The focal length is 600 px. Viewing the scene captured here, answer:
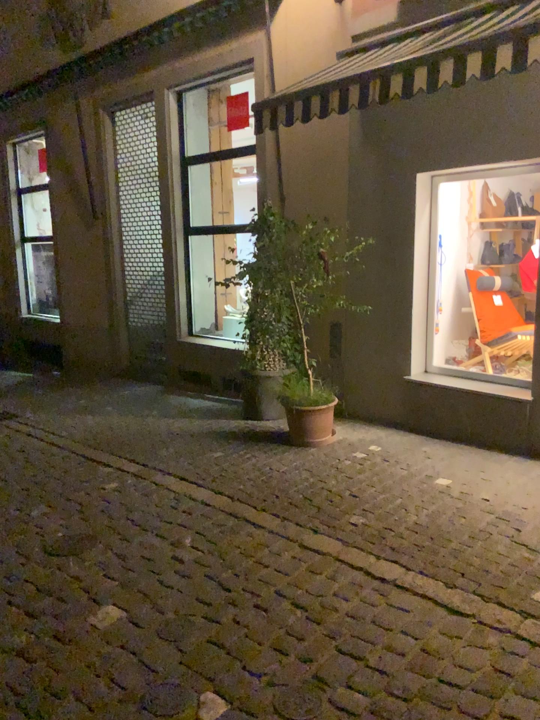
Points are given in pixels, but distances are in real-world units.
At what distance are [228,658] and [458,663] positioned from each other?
923 millimetres

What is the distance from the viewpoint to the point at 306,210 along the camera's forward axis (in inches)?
196

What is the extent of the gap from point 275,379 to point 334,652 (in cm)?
274

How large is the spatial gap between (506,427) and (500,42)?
2.75m

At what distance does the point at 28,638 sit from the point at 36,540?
0.99m

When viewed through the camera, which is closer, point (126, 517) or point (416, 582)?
point (416, 582)

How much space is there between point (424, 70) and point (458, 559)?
2720 mm

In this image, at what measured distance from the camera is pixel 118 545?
11.2 ft

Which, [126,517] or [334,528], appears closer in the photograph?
[334,528]

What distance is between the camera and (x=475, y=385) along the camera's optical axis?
4.88m

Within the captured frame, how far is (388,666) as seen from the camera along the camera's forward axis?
237 cm

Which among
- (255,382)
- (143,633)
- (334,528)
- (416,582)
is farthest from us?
(255,382)

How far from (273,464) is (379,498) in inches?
39.0

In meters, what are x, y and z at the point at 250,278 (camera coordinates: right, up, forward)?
(-0.14, 0.57, 4.62)

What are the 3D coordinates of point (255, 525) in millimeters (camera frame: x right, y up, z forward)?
(-78, -1056, 3633)

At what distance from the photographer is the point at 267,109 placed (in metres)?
4.48

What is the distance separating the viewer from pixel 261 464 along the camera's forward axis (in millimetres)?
4633

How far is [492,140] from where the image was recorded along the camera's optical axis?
178 inches

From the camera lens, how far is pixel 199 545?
341 cm

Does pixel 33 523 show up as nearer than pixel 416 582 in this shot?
No

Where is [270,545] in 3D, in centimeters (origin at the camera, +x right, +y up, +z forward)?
(1, -109, 338)

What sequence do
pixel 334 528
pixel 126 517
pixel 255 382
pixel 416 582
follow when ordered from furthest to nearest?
pixel 255 382
pixel 126 517
pixel 334 528
pixel 416 582

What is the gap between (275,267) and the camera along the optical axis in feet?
15.2
